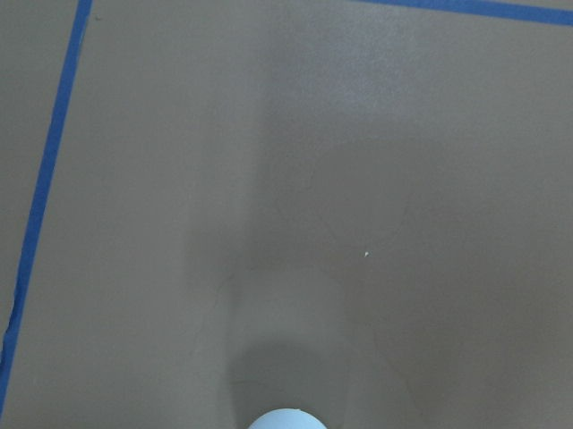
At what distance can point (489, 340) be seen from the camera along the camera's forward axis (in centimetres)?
24.9

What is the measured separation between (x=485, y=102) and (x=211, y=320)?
0.22m

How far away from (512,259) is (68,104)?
0.30m

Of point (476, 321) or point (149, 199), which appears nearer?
point (476, 321)

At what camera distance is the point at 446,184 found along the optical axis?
257 millimetres

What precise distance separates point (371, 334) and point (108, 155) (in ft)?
0.68

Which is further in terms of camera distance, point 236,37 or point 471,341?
point 236,37

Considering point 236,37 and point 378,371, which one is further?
point 236,37

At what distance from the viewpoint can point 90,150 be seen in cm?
27.6

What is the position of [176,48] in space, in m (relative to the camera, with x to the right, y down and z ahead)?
(-0.074, -0.110, 0.277)

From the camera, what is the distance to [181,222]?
0.27 meters

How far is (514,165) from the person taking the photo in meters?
0.26

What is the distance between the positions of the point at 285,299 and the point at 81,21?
0.770 feet

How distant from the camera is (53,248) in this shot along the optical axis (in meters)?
0.27

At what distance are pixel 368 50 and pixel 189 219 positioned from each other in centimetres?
15.9

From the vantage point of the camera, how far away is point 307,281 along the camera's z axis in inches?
10.19

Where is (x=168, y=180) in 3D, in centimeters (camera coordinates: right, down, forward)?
(-7.7, -2.1, 27.0)

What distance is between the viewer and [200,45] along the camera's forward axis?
0.28 metres

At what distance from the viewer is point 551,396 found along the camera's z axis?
0.799 feet

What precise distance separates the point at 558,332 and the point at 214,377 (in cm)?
21.0

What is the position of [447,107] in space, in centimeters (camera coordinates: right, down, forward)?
(10.1, -6.7, 26.1)
